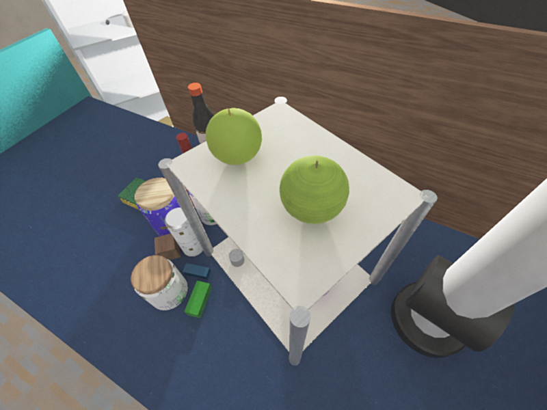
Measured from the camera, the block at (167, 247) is 64.6 cm away.
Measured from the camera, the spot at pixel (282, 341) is 55.4 cm away.
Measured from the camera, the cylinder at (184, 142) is 80.5 cm away.
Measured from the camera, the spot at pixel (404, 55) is 76.8 cm away.
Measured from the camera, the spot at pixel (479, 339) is 41.6 cm away.
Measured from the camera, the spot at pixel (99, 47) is 147.2 cm away.
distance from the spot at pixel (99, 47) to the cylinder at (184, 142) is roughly 113.0 cm
